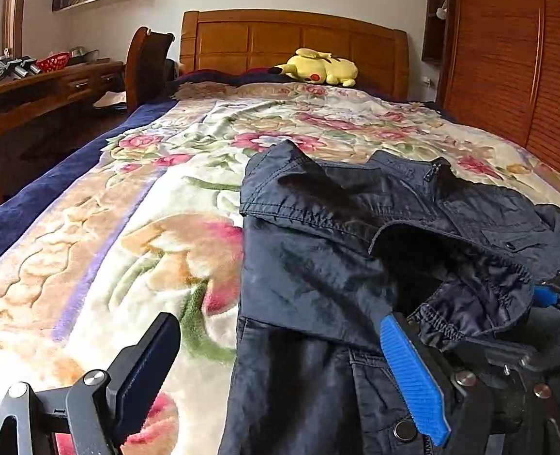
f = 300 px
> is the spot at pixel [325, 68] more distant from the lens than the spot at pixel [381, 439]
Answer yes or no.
yes
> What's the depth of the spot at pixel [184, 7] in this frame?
1502 mm
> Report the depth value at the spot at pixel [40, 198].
381 mm
